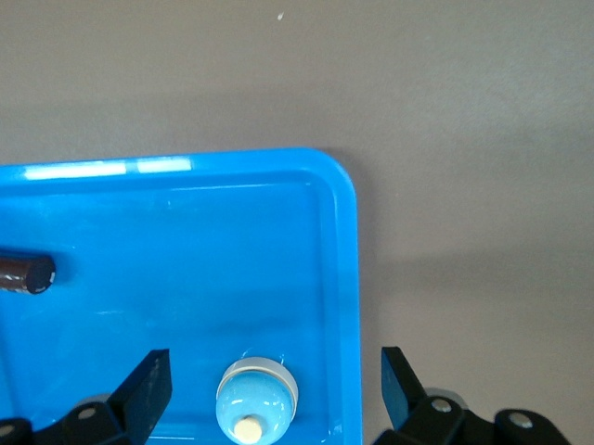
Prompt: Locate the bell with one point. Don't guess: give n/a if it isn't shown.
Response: (257, 396)

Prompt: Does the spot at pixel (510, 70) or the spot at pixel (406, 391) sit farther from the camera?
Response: the spot at pixel (510, 70)

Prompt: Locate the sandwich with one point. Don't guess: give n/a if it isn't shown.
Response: n/a

